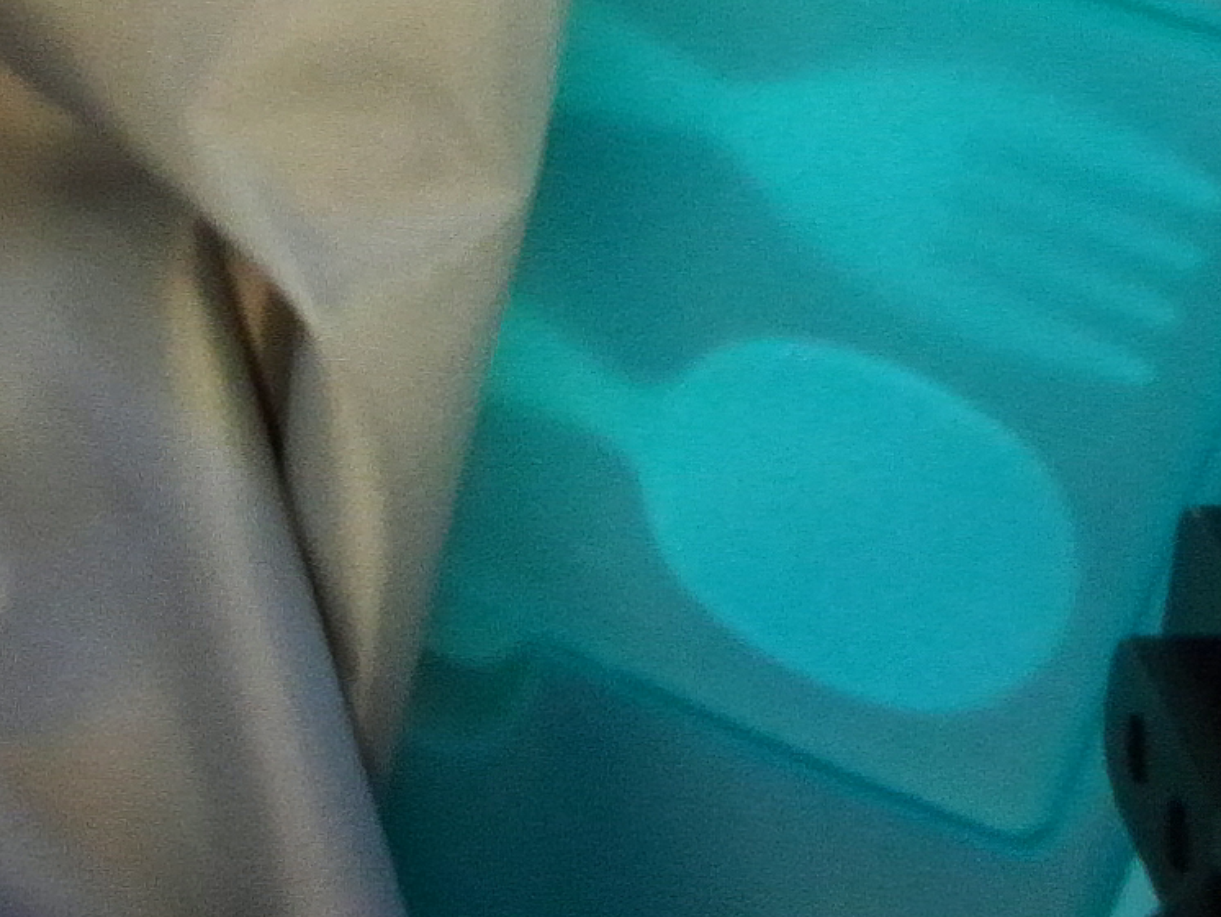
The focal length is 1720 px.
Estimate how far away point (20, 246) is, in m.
0.206
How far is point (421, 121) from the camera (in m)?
0.185
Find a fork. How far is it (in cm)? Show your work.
Position in the image: (986, 202)
Endpoints: (833, 262), (923, 63)
Size in the image = √((923 − 833)² + (262 − 63)²) = 218 px
Real size ≈ 2.2 cm
Depth = focal length × real size ÷ size in the image = 1720 × 2.2 ÷ 218 = 17.4 cm
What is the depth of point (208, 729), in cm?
18.6
